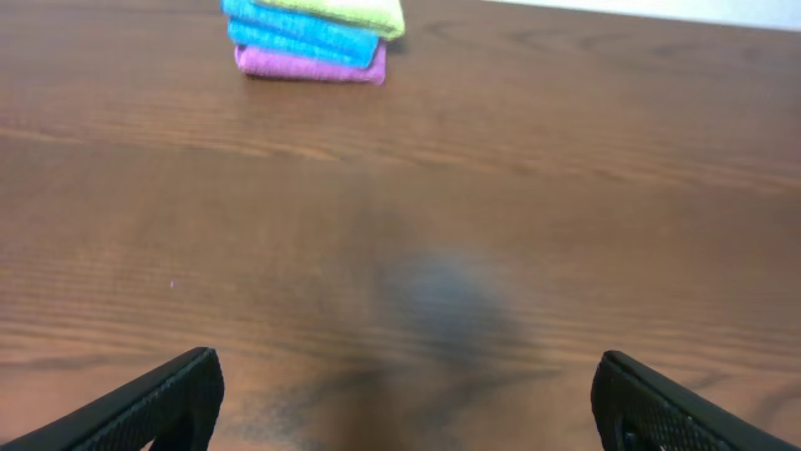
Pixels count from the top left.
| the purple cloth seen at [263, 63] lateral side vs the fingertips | left |
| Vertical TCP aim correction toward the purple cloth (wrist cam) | up |
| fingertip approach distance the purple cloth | 36.1 cm |
